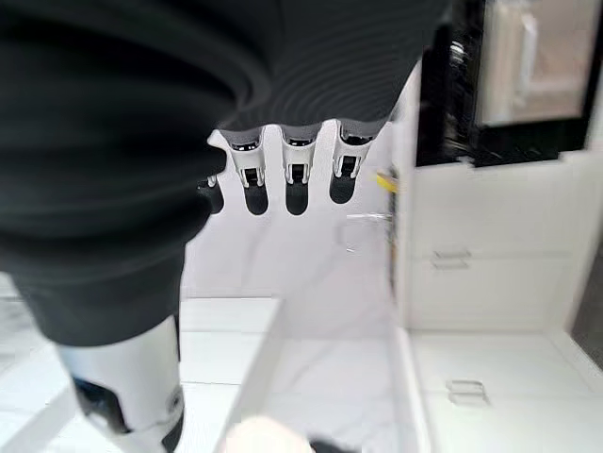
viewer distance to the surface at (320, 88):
0.079 metres.
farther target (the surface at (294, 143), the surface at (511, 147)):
The surface at (511, 147).
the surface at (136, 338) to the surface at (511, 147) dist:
1.057 metres.
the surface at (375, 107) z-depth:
0.091 metres.
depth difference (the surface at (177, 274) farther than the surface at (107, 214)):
0.020 metres.
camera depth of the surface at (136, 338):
0.061 metres.
